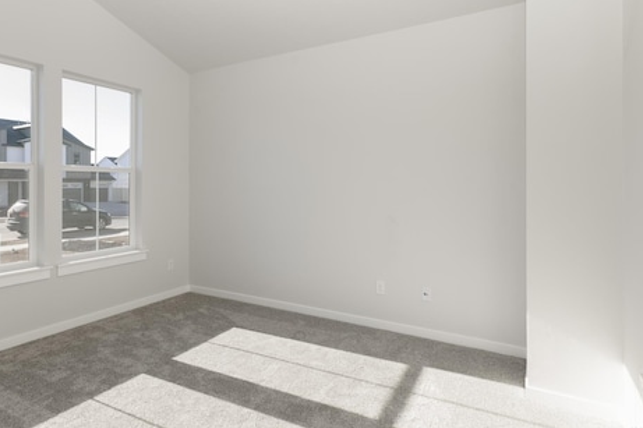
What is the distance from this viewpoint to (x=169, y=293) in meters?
4.61

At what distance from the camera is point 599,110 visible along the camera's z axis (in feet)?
8.08

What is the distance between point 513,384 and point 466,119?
6.16ft

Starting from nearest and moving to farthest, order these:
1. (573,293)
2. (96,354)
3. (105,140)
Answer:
(573,293), (96,354), (105,140)

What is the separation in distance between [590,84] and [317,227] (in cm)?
240

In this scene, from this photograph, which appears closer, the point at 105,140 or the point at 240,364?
the point at 240,364

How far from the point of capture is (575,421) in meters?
2.51

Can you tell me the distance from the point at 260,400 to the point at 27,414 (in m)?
1.29

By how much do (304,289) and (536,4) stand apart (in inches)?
116

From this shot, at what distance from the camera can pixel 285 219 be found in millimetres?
4247

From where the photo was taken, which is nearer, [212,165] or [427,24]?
[427,24]

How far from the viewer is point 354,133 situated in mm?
3820

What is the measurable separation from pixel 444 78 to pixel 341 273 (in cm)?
192

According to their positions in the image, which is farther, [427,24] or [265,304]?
[265,304]

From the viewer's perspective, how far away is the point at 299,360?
10.4 feet

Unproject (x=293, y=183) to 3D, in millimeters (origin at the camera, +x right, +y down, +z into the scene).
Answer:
(-286, -311, 4171)

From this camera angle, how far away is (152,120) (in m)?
4.26

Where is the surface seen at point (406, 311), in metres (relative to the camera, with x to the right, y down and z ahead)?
(0.70, 0.81, 3.73)

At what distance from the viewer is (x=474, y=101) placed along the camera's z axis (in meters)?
3.32

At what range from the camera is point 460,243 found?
3.46 meters

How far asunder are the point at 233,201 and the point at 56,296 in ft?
6.10

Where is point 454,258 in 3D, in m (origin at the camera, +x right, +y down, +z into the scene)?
(1.04, 0.34, 3.50)

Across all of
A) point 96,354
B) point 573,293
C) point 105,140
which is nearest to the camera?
point 573,293
